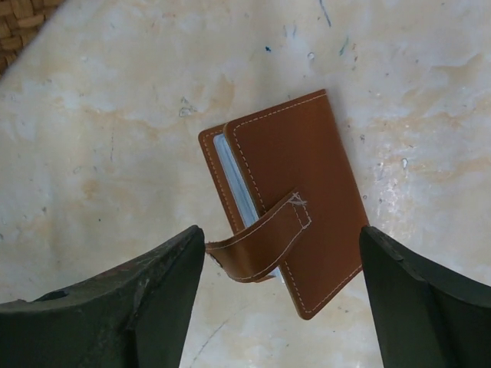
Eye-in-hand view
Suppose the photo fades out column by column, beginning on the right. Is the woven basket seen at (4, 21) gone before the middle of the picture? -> No.
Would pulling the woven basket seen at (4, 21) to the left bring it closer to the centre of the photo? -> No.
